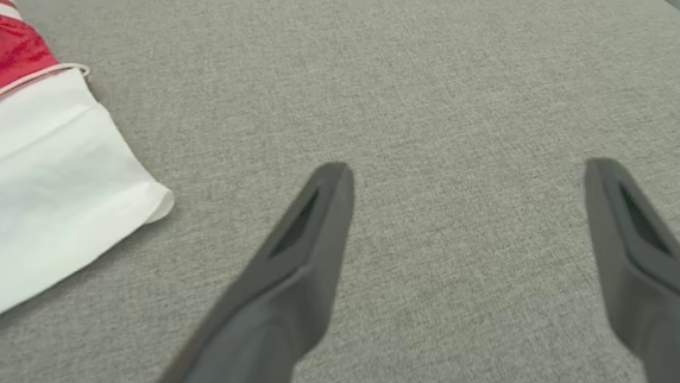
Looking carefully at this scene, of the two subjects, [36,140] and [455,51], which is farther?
[455,51]

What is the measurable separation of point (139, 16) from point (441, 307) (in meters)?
0.255

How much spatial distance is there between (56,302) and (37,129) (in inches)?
3.30

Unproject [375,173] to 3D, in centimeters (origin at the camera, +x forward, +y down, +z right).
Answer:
(23.9, -0.7, 1.5)

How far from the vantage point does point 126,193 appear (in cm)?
23.9

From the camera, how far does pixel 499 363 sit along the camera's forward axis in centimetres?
18.1

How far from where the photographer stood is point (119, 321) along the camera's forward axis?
0.677 ft

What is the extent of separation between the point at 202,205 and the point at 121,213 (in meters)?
0.028

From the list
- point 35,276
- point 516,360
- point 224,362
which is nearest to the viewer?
point 224,362

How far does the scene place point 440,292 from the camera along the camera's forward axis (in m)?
0.199

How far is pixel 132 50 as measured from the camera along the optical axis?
32.0cm

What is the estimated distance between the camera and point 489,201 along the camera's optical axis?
22.2 cm

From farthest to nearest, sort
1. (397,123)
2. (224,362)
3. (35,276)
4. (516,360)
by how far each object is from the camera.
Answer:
(397,123), (35,276), (516,360), (224,362)

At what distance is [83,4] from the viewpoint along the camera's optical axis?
14.70 inches

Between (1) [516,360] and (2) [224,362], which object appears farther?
(1) [516,360]

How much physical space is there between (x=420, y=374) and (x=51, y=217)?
0.144 m

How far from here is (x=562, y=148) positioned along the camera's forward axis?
0.240 metres

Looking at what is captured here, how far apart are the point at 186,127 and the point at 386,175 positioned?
0.093 metres

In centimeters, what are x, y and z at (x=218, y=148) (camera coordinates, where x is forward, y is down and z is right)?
(25.7, -1.8, -5.0)

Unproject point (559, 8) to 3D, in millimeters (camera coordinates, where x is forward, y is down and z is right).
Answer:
(328, -109, 131)

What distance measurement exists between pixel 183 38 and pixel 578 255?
0.234 m

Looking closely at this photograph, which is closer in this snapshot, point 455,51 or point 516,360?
point 516,360

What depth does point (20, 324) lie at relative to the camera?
8.24 inches
